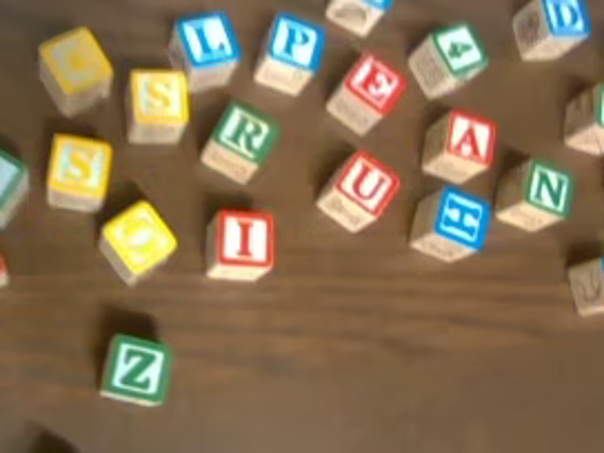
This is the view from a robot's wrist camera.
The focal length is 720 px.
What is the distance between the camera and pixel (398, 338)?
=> About 0.437 metres
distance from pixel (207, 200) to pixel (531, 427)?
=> About 0.235 metres
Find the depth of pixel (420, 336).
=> About 0.442 metres
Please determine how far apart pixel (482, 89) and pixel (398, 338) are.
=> About 0.179 metres
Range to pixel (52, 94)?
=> About 0.399 metres
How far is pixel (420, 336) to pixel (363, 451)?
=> About 0.077 metres
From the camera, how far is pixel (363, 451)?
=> About 0.411 metres
